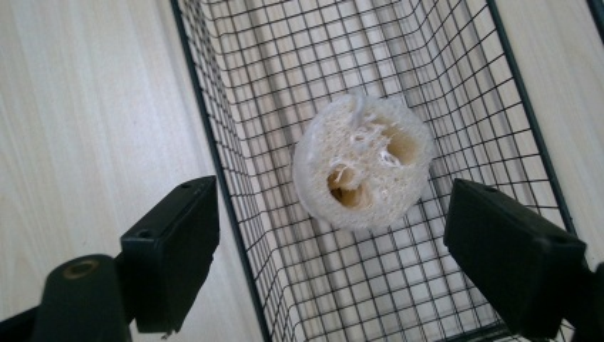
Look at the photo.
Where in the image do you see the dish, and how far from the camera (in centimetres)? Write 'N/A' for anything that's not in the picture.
N/A

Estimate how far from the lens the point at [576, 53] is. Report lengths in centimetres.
about 22.2 centimeters

